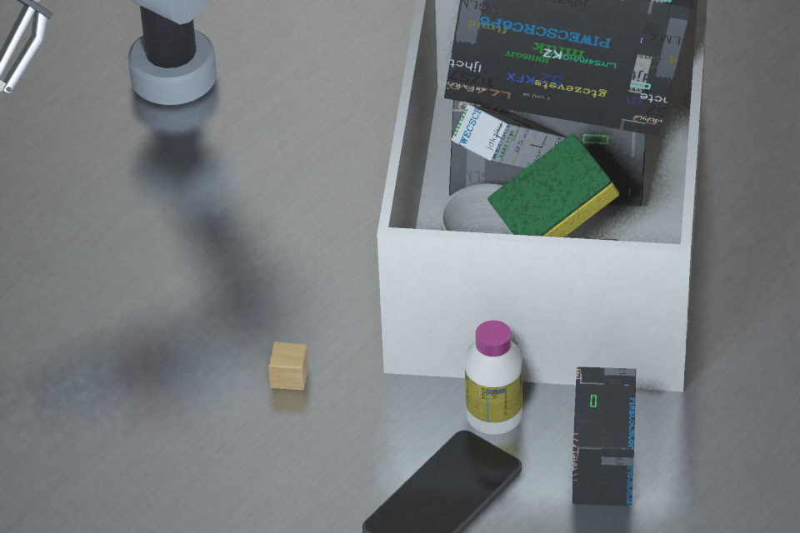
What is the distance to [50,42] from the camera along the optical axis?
9.861 ft

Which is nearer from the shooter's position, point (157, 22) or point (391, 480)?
point (391, 480)

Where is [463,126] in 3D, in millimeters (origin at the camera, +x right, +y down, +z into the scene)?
(56, -122, 2682)

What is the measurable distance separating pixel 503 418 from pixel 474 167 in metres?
0.284

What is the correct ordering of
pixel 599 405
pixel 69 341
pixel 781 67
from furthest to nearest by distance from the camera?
1. pixel 781 67
2. pixel 69 341
3. pixel 599 405

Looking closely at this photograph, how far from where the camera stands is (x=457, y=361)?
2661 mm

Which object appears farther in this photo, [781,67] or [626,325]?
[781,67]

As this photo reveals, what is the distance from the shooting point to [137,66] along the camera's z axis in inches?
115.13

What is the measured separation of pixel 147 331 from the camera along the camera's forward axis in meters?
2.726

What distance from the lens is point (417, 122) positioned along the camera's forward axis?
2757mm

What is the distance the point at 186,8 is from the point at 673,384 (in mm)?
592

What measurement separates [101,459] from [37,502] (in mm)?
69

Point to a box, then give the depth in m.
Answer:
(504, 136), 2.669 m

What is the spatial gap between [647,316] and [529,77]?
0.245 meters

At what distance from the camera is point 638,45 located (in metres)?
2.632

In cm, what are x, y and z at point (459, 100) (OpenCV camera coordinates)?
(5.3, -14.7, 272.3)

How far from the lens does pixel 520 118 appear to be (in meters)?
2.757

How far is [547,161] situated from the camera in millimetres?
2661

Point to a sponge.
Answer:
(554, 192)
